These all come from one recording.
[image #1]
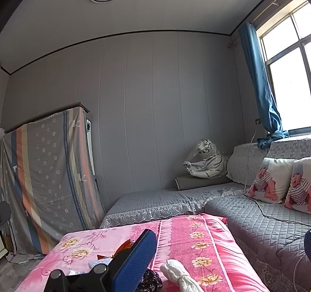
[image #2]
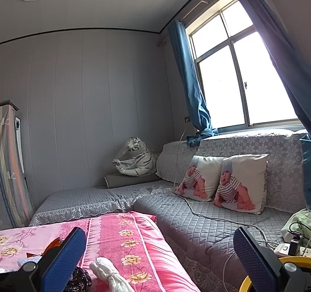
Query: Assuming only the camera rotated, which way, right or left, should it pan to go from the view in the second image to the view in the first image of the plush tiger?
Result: left
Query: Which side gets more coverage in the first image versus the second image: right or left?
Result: left
